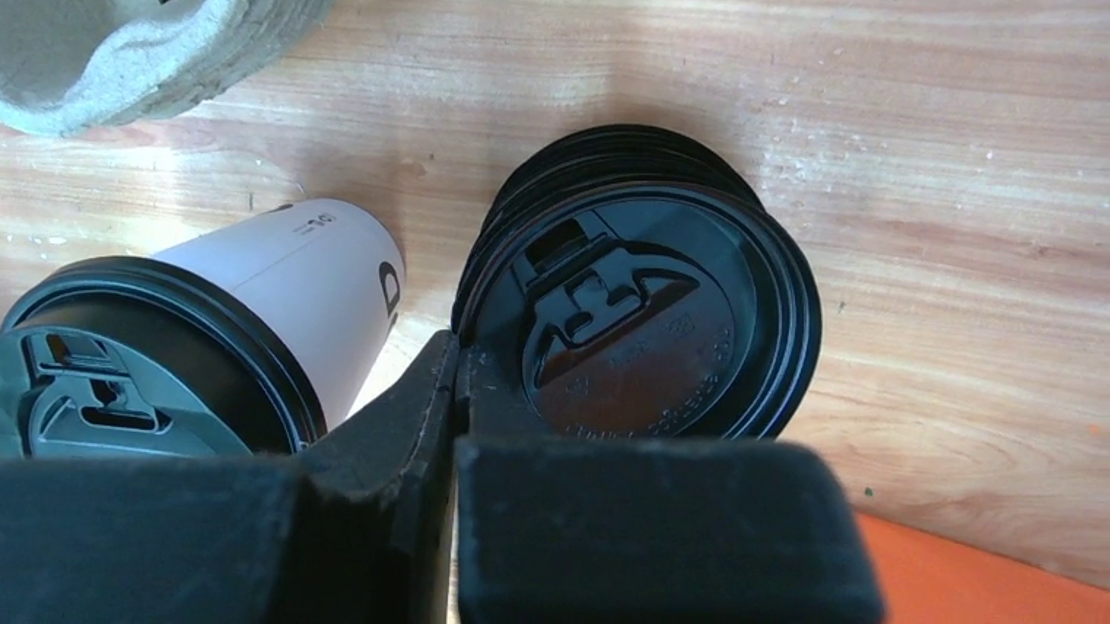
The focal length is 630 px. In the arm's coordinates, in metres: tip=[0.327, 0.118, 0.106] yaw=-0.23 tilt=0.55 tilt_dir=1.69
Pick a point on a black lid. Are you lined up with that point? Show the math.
Black lid: at (133, 365)
Spot straight below the gripper: (522, 233)
Gap right in the image ≈ -0.064 m
Gap up in the image ≈ 0.005 m, ignoring height (the point only appears below the landing spot because of the viewpoint)
Image right, in the arm's axes = (cos(yaw), sin(yaw)) = (cos(-0.23), sin(-0.23)) = (0.974, -0.228)
Image up, in the arm's axes = (-sin(yaw), cos(yaw)) = (0.228, 0.974)
Move = gap right · image right + gap up · image up = -0.064 · (0.974, -0.228) + 0.005 · (0.228, 0.974) = (-0.061, 0.019) m
New position = tip + move = (0.327, 0.118) + (-0.061, 0.019) = (0.266, 0.137) m
Length of the move = √((-0.061)² + 0.019²) = 0.064 m
Lined up (within 0.02 m)? 0.064 ≥ 0.02, so no
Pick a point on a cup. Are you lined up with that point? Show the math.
Cup: at (193, 350)
Spot straight below the gripper: (522, 233)
Gap right in the image ≈ -0.053 m
Gap up in the image ≈ 0.006 m, ignoring height (the point only appears below the landing spot because of the viewpoint)
Image right, in the arm's axes = (cos(yaw), sin(yaw)) = (cos(-0.23), sin(-0.23)) = (0.974, -0.228)
Image up, in the arm's axes = (-sin(yaw), cos(yaw)) = (0.228, 0.974)
Move = gap right · image right + gap up · image up = -0.053 · (0.974, -0.228) + 0.006 · (0.228, 0.974) = (-0.050, 0.018) m
New position = tip + move = (0.327, 0.118) + (-0.050, 0.018) = (0.277, 0.136) m
Length of the move = √((-0.050)² + 0.018²) = 0.053 m
Lined up (within 0.02 m)? 0.053 ≥ 0.02, so no
